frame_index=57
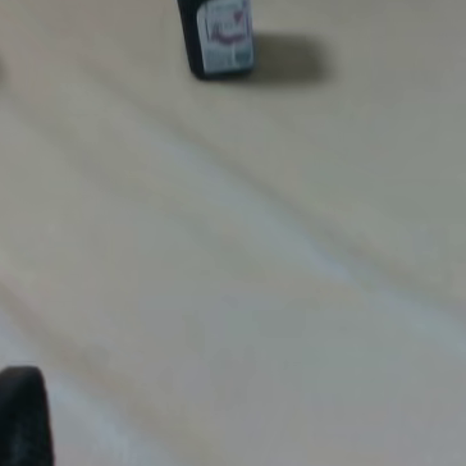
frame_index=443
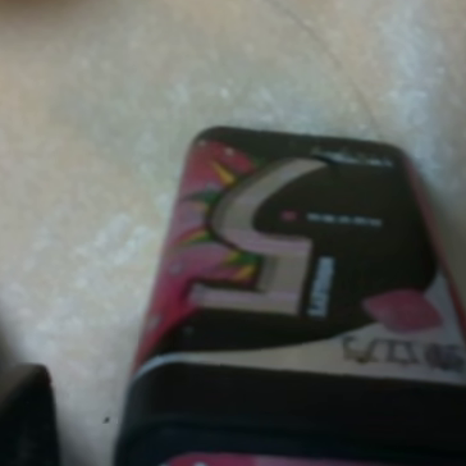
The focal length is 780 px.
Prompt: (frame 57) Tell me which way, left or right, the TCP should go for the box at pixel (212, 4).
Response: left

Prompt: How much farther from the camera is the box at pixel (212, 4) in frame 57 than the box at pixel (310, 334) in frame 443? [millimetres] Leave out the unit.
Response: 361

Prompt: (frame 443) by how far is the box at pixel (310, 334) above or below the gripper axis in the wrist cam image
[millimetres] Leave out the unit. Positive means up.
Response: +27

